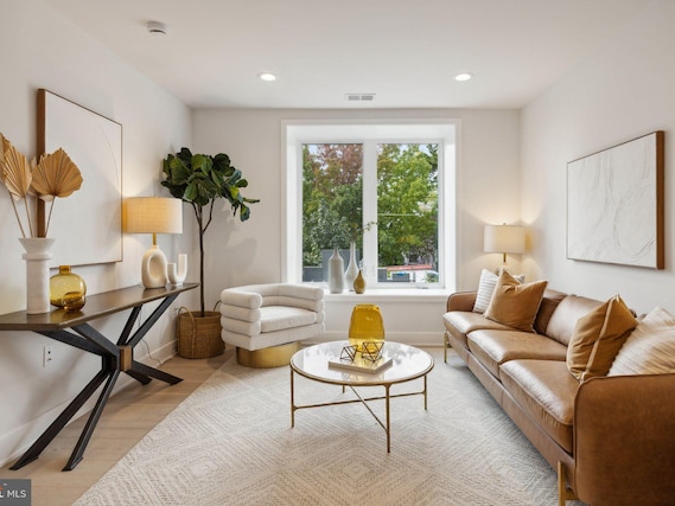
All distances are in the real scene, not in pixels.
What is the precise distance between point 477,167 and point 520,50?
1.57m

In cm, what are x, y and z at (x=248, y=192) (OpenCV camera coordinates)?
(-98, -66, 456)

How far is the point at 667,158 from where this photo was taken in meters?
2.45

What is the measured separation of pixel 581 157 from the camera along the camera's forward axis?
130 inches

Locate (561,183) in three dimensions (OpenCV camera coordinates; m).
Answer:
(1.95, -0.61, 3.67)

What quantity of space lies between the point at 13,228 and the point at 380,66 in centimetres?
277

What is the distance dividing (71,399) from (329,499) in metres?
1.89

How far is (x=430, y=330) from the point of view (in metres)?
4.55

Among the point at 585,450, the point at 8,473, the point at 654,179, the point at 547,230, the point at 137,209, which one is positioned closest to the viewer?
the point at 585,450

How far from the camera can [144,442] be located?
7.74 feet

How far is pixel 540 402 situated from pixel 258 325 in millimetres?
2244

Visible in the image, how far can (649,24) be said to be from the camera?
99.9 inches

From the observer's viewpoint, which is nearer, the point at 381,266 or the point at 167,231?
the point at 167,231

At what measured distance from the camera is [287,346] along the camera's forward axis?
12.3ft

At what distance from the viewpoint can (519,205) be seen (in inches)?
180

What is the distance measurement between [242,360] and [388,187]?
2.65 m

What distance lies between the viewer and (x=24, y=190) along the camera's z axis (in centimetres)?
217

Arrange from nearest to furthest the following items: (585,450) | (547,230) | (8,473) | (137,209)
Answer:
1. (585,450)
2. (8,473)
3. (137,209)
4. (547,230)

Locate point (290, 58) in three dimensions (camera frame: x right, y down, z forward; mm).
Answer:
(-370, -1513, 3239)

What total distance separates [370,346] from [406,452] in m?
0.62

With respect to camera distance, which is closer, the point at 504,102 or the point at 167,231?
the point at 167,231

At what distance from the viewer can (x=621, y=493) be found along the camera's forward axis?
1564 millimetres
